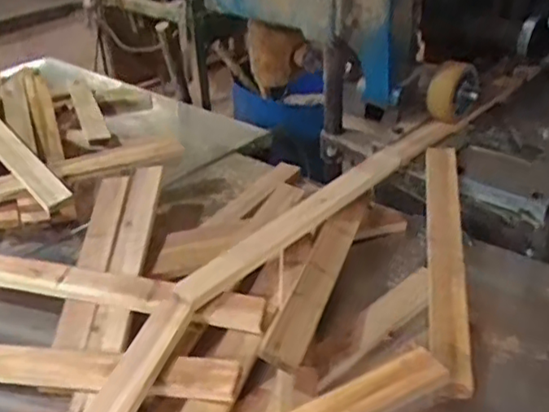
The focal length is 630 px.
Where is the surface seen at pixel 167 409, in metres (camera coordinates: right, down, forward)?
(-0.134, 0.256, 0.794)

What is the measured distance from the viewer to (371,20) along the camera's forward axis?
3.704 ft

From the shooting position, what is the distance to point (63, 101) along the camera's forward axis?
1.610 m

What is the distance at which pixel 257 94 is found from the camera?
114.51 inches

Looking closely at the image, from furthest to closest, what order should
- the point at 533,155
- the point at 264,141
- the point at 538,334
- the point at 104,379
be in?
the point at 264,141
the point at 533,155
the point at 538,334
the point at 104,379

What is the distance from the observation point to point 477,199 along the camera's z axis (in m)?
1.099

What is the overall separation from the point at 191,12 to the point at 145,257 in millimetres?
1973

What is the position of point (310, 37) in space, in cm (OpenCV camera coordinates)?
(7.6, -35.6, 134.6)

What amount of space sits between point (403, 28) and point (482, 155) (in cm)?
33.1

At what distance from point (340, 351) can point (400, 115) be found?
25.86 inches

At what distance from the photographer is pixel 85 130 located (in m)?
1.445

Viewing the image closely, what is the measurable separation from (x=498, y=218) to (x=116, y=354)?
0.672 metres

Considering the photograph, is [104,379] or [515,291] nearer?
[104,379]

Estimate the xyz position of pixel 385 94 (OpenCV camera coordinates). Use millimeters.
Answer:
(231, -230, 1320)

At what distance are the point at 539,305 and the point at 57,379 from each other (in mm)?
700

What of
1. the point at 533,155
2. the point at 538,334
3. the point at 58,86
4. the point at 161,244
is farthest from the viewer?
the point at 58,86

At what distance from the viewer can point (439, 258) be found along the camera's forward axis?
0.960 m

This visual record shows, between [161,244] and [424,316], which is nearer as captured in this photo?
[424,316]

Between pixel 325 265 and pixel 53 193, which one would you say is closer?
pixel 325 265

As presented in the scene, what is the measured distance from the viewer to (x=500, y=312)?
37.16 inches

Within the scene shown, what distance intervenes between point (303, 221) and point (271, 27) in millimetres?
581

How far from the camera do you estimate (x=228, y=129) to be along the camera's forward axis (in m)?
1.632

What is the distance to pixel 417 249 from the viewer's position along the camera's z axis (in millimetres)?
1086
